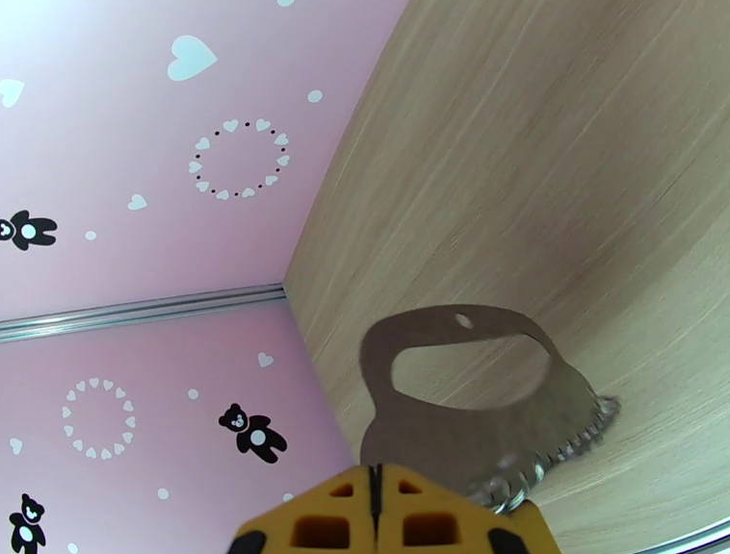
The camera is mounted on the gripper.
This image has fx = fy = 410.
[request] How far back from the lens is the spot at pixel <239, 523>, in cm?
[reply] The spot at pixel <239, 523> sits about 62.1 cm away.
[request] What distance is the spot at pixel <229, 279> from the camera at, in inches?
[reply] 34.5 in from the camera.
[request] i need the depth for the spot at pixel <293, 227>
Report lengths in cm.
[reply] I'd say 80.9 cm.
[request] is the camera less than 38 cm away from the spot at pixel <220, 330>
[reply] no
